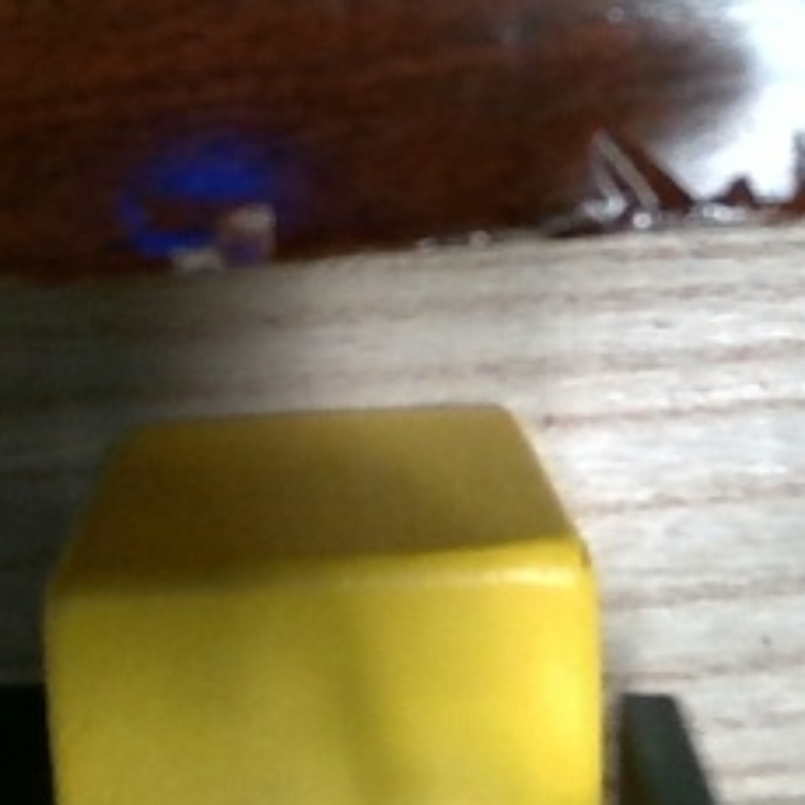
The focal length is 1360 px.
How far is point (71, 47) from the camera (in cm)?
7.4
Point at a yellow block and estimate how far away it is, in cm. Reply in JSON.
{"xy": [327, 652], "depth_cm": 12.3}
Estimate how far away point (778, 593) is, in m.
0.179
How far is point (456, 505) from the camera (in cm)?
13.6
